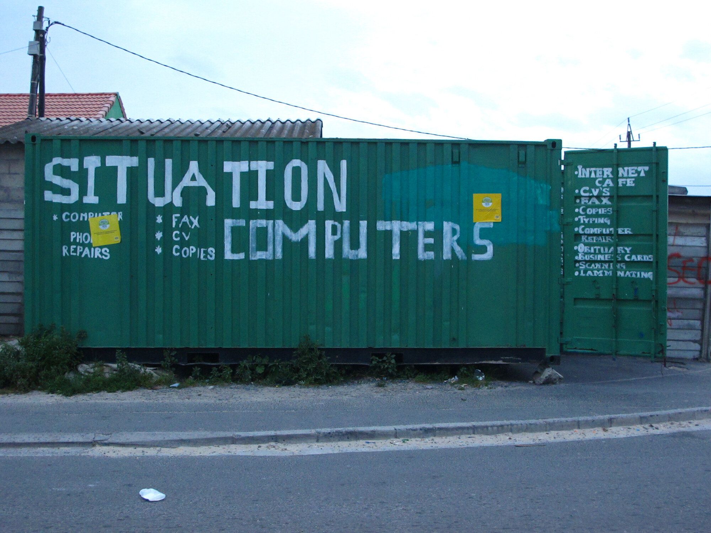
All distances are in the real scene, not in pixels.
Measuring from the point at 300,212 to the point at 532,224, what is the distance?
3.09 metres

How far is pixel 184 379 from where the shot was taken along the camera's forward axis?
7594mm

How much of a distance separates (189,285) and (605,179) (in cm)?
578

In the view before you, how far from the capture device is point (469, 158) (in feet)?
24.3

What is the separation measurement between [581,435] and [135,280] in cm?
572

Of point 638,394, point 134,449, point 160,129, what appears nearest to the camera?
point 134,449

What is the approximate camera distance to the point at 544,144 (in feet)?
24.4

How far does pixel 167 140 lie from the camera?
7.34 metres

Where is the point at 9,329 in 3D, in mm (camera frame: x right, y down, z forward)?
(-5848, 1071, 9406)

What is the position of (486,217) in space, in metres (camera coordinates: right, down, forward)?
(1.74, -0.65, 7.41)

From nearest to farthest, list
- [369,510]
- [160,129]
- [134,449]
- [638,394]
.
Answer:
[369,510] → [134,449] → [638,394] → [160,129]

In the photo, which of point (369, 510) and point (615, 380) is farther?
point (615, 380)

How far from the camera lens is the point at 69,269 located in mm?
7367

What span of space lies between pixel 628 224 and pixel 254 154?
16.8 ft

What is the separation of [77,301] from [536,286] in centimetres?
609

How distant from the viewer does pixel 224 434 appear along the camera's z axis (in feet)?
18.2

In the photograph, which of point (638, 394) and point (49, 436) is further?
point (638, 394)

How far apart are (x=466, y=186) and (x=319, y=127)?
13.1 feet

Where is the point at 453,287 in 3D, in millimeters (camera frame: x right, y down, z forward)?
(1315, 288, 7453)

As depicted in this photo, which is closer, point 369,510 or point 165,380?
point 369,510

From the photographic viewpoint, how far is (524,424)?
5930 millimetres

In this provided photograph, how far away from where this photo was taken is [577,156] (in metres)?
7.67

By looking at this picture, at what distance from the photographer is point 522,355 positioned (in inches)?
296
